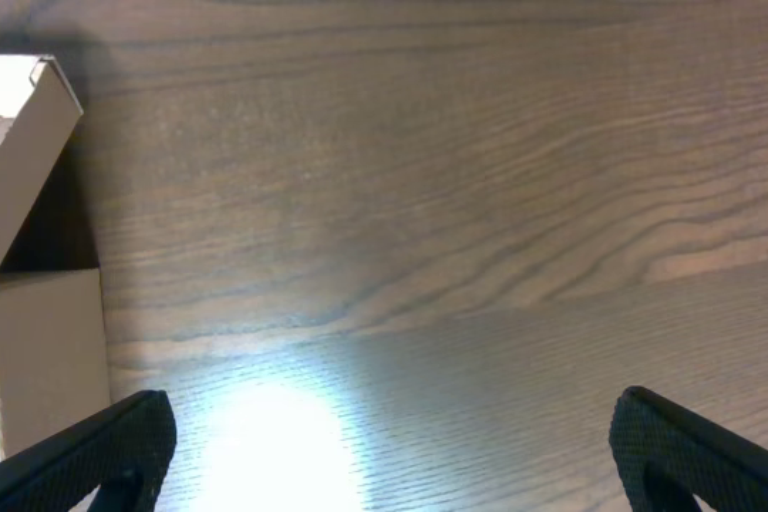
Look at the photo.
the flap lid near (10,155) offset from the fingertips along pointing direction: 6 in
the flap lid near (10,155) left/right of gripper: Left
